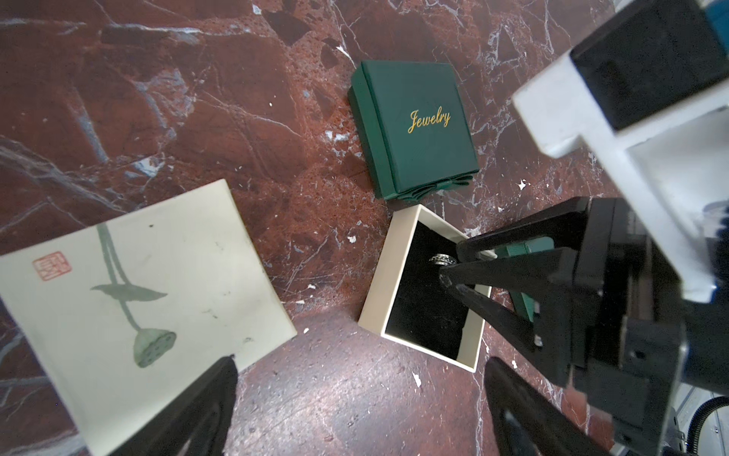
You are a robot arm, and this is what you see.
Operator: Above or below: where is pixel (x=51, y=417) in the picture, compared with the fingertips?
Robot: Below
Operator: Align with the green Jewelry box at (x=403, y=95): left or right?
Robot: Right
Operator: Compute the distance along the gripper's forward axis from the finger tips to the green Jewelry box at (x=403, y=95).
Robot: 13.4 centimetres
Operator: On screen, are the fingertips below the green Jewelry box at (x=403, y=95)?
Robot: Yes
